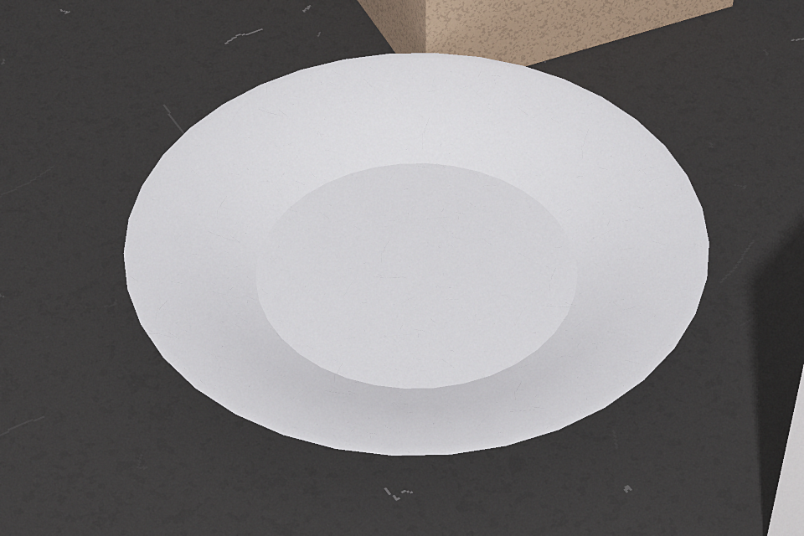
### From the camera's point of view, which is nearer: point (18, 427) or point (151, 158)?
point (18, 427)

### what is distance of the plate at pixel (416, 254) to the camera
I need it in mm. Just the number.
521

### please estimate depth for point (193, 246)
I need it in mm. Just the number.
512

